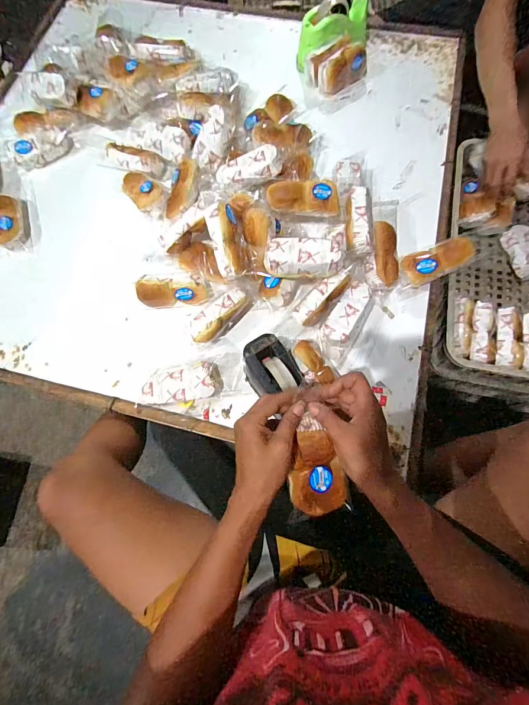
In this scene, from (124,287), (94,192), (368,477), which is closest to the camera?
(368,477)

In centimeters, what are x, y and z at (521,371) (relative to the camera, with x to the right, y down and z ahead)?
(51.8, 3.9, 68.2)

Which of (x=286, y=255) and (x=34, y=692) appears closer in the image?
(x=286, y=255)

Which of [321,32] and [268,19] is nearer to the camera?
[321,32]

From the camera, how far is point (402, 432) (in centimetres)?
62.6

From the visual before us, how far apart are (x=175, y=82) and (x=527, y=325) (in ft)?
3.335

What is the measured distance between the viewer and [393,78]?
0.935m

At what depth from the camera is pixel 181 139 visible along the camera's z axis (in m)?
0.795

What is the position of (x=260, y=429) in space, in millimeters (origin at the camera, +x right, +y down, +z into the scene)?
(-4, 87, 384)

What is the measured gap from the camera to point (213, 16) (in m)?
1.049

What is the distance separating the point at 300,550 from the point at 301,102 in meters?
1.055

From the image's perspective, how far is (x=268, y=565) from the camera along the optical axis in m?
0.508

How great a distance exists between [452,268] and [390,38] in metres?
0.849

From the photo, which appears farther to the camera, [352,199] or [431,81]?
[431,81]

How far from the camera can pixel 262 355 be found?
1.901ft

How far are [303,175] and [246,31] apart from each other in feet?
2.224

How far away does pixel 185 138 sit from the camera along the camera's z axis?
795 mm

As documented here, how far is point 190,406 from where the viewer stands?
2.183 ft

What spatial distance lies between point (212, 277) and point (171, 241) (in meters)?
0.108

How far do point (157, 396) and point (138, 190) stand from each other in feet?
1.526

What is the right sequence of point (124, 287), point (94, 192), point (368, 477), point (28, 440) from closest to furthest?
point (368, 477) → point (124, 287) → point (94, 192) → point (28, 440)

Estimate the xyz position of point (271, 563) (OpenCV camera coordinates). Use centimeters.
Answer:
(1.1, 31.8, 50.8)

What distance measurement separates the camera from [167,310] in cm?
73.6
